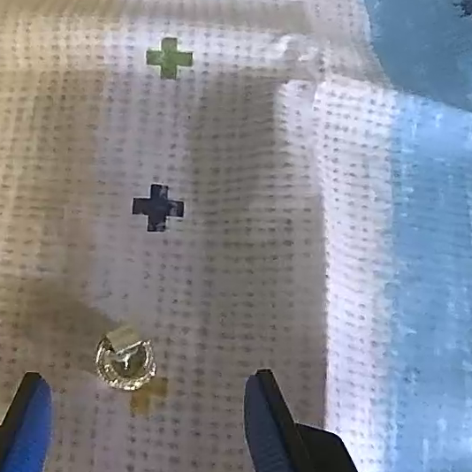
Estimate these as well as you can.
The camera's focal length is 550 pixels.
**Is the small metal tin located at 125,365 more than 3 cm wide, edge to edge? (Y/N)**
N

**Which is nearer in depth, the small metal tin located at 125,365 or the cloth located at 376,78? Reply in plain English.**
Comparing the small metal tin located at 125,365 and the cloth located at 376,78, the smaller distance from the camera belongs to the small metal tin.

